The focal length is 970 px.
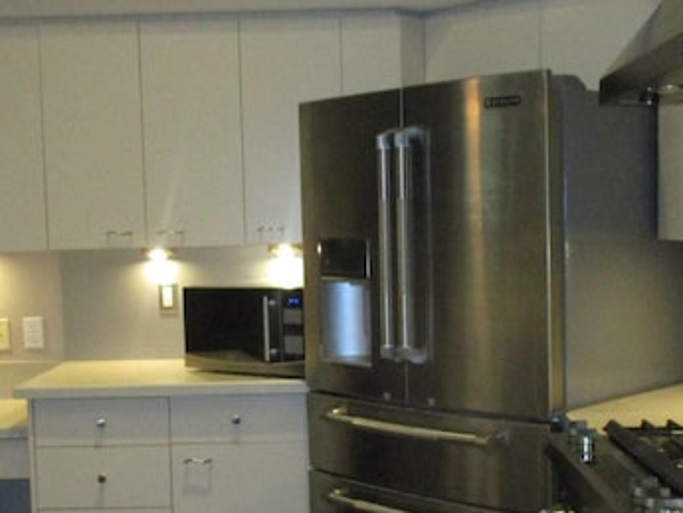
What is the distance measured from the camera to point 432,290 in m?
2.71

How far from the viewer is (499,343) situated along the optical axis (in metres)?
2.57

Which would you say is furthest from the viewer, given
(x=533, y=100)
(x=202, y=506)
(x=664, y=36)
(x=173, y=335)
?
(x=173, y=335)

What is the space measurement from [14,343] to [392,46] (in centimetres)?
184

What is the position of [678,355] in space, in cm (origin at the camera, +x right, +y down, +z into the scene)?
(103, 30, 294)

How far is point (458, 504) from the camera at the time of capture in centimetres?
266

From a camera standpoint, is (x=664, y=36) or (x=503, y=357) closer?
(x=664, y=36)

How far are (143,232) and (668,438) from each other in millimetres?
2009

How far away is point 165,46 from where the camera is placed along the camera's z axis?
11.3 feet

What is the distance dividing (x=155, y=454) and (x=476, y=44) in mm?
1774

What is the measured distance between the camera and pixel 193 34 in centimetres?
346

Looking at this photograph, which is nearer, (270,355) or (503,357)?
(503,357)

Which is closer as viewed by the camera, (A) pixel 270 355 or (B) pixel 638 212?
(B) pixel 638 212

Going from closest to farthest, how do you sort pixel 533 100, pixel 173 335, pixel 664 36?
pixel 664 36, pixel 533 100, pixel 173 335

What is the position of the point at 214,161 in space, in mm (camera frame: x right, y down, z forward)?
(-448, -333, 3450)

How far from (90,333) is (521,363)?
1904 millimetres

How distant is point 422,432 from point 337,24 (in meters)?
1.52

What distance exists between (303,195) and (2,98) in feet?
3.86

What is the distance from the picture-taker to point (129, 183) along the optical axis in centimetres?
345

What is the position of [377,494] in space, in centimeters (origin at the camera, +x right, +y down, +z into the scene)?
(11, 71, 287)

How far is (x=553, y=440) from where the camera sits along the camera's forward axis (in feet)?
7.84

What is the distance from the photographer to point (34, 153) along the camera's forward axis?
136 inches

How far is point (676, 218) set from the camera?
8.51 ft
